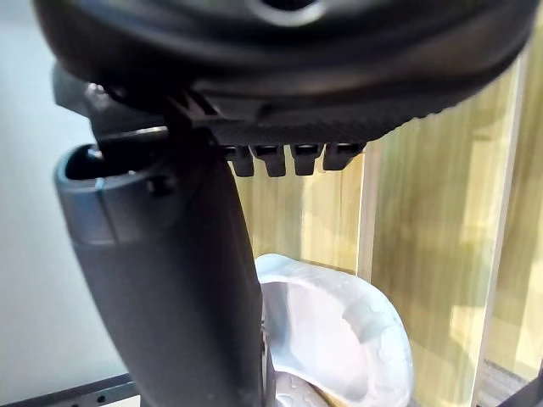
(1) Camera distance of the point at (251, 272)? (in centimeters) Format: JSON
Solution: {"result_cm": 7.4}
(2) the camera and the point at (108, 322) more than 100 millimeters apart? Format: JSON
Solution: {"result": false}
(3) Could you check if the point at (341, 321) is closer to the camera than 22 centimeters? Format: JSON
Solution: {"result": true}
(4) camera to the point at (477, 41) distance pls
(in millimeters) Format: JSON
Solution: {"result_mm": 43}
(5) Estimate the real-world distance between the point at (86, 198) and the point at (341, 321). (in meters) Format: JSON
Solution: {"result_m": 0.166}
